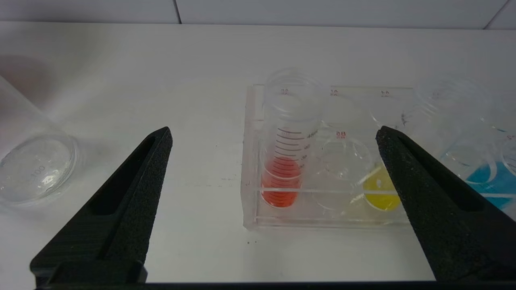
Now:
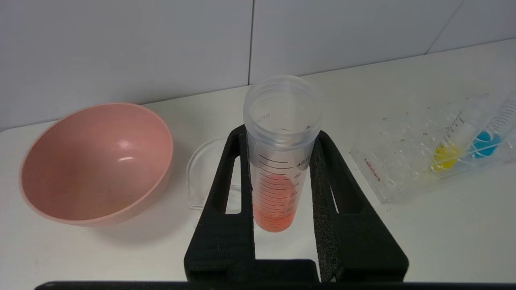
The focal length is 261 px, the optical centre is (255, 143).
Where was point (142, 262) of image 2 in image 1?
out of view
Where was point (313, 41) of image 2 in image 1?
out of view
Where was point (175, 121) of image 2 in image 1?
[66, 46]
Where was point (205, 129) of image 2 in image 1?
[91, 62]
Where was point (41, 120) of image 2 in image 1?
out of view
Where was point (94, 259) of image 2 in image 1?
out of view
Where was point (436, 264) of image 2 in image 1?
out of view
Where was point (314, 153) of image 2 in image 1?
on the gripper
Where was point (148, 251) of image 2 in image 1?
out of view
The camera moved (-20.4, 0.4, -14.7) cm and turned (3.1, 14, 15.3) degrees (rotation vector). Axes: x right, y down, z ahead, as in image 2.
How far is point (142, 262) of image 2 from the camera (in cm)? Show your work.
Same point in image 1: out of view, so can't triangulate
Depth by eye: about 29.2 cm
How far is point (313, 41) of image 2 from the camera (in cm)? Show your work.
Same point in image 1: out of view, so can't triangulate
Depth by eye: about 42.6 cm
